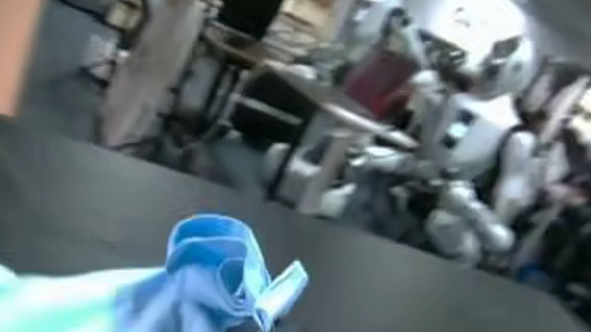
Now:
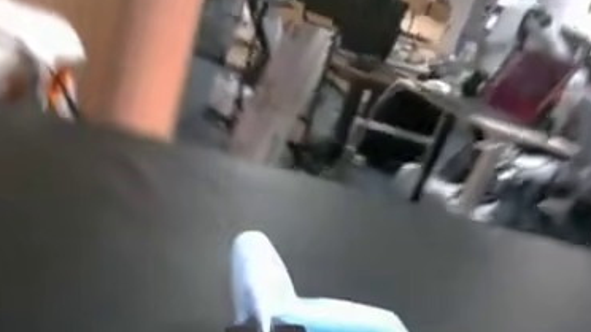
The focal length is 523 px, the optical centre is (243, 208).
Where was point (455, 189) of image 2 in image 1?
[314, 170]
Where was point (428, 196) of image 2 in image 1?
[291, 175]
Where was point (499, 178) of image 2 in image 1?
[352, 164]
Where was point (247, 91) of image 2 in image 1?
[122, 54]
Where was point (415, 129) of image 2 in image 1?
[287, 110]
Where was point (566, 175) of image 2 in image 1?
[408, 165]
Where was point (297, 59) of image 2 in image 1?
[173, 28]
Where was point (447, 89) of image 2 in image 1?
[311, 76]
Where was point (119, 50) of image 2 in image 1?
out of view
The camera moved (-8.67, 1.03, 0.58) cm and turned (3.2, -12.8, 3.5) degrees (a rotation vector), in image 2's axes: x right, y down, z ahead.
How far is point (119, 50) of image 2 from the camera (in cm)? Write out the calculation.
Same point in image 1: out of view, so can't triangulate
Estimated depth ≈ 181.8 cm
